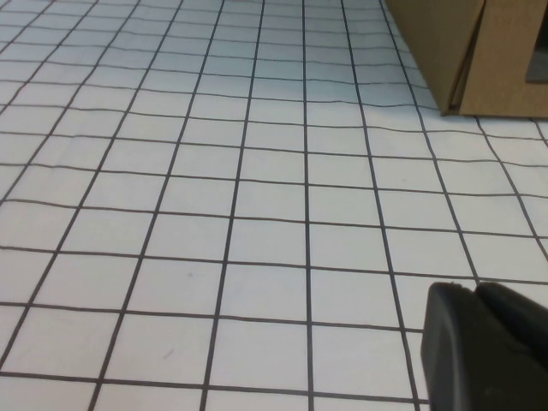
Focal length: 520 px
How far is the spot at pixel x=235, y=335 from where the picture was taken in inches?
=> 10.1 inches
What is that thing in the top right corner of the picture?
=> A brown cardboard box, by the look of it.
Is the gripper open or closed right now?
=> It's hard to tell, because only a dark part at the bottom right edge is in view.
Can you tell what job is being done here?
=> No clear task is visible, as the view shows mostly an empty tiled surface.
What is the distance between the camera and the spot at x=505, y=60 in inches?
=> 15.6 inches
